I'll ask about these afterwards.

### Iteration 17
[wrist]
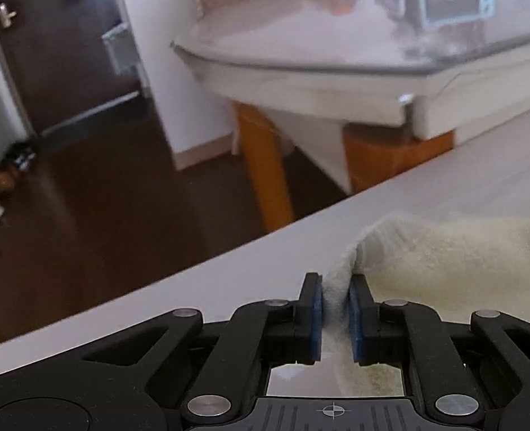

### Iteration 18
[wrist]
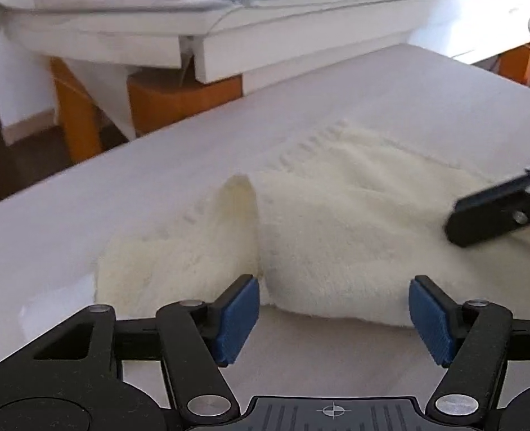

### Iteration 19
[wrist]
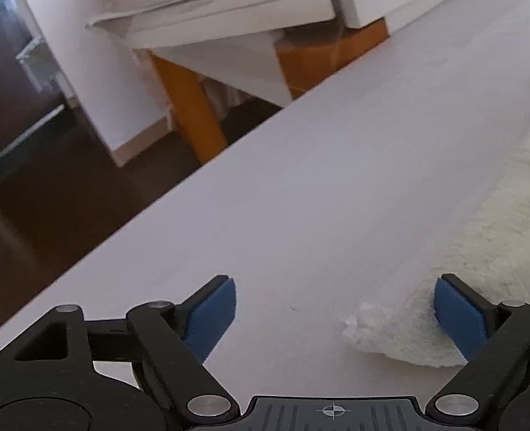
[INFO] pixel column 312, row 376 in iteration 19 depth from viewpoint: 0.17 m.
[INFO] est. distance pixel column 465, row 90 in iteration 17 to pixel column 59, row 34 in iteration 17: 3.25 m.
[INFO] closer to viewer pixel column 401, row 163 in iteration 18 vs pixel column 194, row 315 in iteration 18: Pixel column 194, row 315 in iteration 18.
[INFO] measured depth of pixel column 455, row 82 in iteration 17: 0.31 m.
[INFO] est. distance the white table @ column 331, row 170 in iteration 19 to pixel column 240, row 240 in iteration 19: 0.07 m.
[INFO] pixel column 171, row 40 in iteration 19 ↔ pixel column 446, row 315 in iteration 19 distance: 0.41 m.
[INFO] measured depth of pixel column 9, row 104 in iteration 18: 1.54 m.
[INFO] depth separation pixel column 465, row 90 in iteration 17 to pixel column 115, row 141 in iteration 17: 2.17 m.
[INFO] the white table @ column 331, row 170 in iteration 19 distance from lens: 0.26 m.
